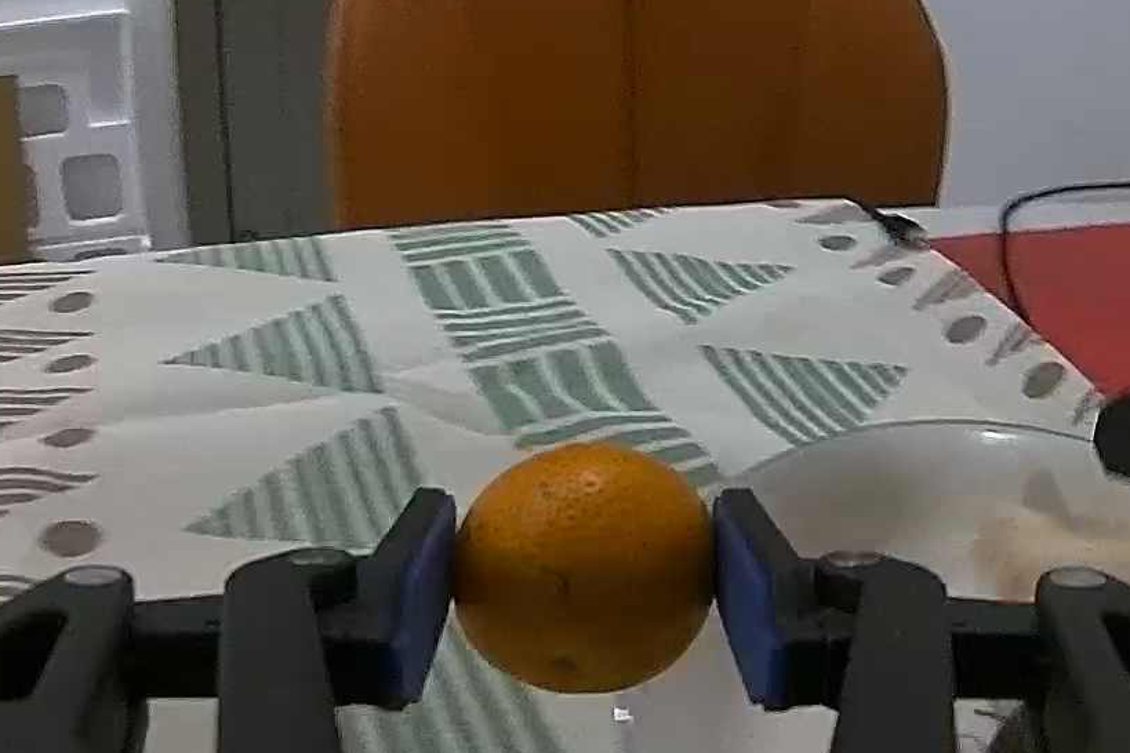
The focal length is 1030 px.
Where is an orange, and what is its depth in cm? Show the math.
Location: (587, 552)
Opposite edges: (582, 444), (582, 691)
Apparent size = 691 − 444 = 247 px
True size ≈ 3.4 cm
Depth = focal length × true size / apparent size = 1030 × 3.4 / 247 = 14.2 cm
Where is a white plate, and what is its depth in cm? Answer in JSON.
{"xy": [978, 502], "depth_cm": 27.4}
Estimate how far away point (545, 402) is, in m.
0.339
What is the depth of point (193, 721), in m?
0.214
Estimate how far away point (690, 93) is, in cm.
75.1
